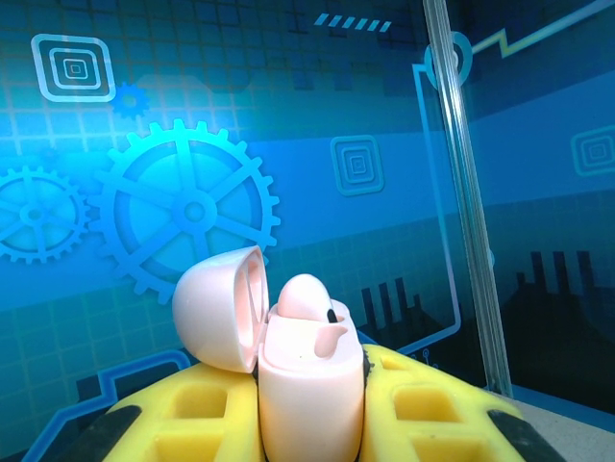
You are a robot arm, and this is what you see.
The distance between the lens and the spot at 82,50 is 52 centimetres.
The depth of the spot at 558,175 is 69 centimetres.
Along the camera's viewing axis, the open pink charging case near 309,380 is 7 centimetres out.
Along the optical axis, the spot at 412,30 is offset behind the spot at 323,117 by 12 centimetres.
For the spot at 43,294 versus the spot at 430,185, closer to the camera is the spot at 43,294.
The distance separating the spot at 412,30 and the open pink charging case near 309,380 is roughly 93 centimetres.
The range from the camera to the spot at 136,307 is 53 centimetres.
